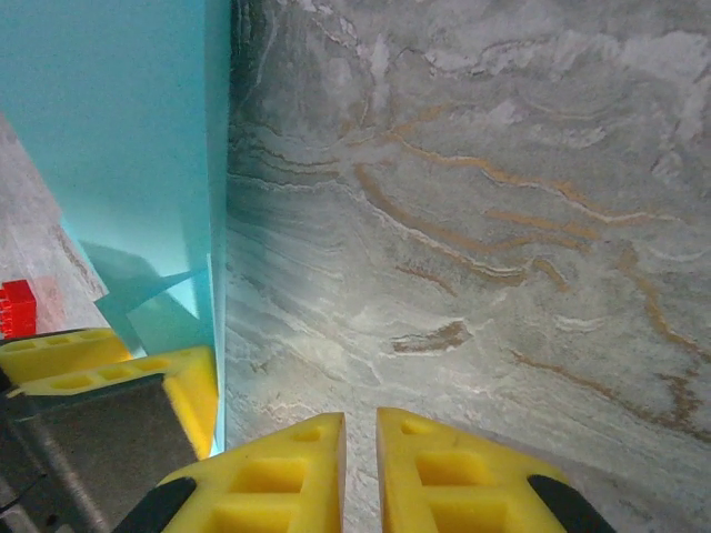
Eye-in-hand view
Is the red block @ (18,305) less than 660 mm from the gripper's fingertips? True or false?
true
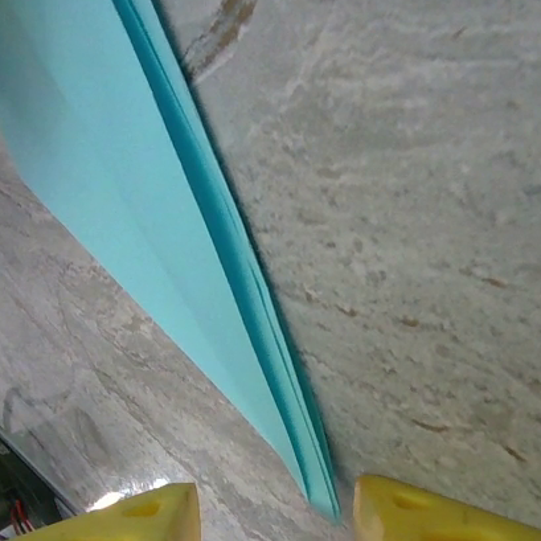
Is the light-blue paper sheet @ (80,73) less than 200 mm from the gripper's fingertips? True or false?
true
